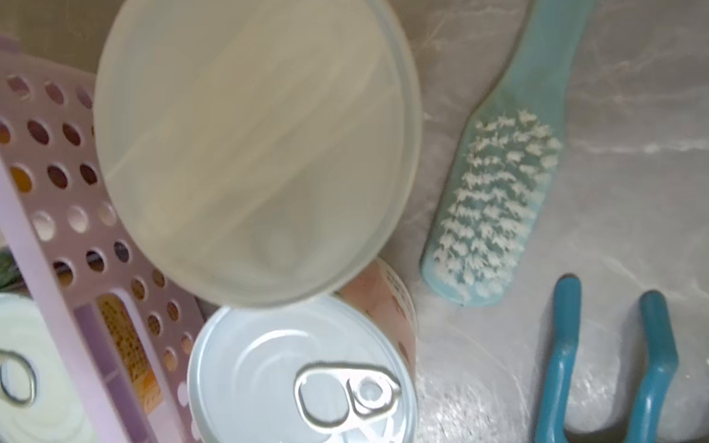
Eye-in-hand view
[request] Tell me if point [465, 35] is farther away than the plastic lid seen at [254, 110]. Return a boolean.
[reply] True
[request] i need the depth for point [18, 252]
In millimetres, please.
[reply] 106 mm.
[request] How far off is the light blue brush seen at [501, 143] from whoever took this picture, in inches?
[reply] 6.0 in.
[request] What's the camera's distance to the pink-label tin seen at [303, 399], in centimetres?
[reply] 12.9 cm.
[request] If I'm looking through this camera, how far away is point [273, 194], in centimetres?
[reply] 9.4 cm.
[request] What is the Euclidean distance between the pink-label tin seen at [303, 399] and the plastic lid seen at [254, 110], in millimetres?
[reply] 87 mm.
